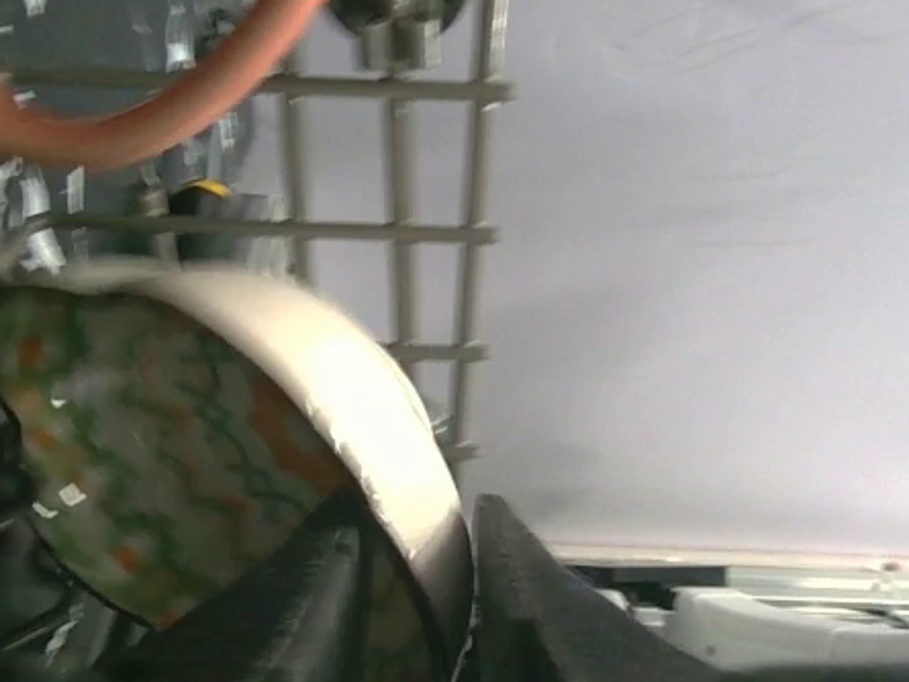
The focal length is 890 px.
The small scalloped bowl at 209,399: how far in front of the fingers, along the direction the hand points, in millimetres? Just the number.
19
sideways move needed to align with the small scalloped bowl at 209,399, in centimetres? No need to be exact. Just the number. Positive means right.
-4
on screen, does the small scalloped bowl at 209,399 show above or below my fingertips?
above
